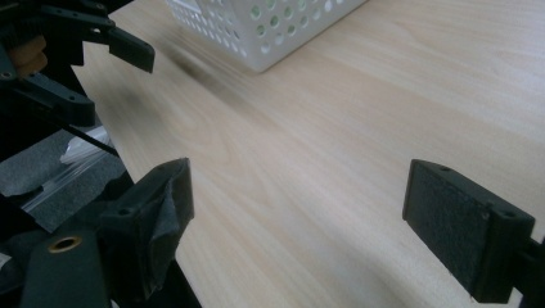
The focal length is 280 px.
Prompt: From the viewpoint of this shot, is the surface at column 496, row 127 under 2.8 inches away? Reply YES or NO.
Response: NO.

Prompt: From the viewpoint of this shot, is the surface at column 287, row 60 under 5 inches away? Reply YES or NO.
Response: NO.

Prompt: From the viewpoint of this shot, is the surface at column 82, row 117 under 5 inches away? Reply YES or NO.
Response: NO.

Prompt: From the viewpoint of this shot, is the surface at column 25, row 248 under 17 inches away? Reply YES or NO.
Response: YES.

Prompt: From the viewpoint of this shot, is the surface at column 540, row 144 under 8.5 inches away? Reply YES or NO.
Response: YES.

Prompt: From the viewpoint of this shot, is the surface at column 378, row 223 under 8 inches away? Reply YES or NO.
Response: YES.

